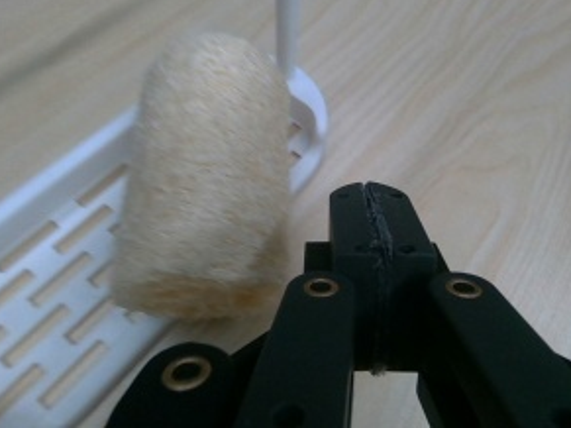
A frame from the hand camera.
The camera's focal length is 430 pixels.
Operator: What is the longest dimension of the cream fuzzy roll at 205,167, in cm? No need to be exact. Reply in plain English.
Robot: Along its longest axis, the cream fuzzy roll at 205,167 measures 9 cm.
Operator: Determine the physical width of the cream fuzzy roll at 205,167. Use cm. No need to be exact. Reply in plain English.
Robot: The width across the cream fuzzy roll at 205,167 works out to 5 cm.
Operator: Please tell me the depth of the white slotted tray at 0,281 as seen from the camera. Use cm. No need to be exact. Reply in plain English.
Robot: From the lens, the white slotted tray at 0,281 is about 14 cm away.
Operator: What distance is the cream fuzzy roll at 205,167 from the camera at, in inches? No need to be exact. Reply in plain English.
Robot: In camera coordinates, the cream fuzzy roll at 205,167 has a depth of 5 in.
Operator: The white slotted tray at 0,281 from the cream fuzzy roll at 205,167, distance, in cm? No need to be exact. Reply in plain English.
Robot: In the real scene, the white slotted tray at 0,281 and the cream fuzzy roll at 205,167 are separated by 9 cm, point to point.
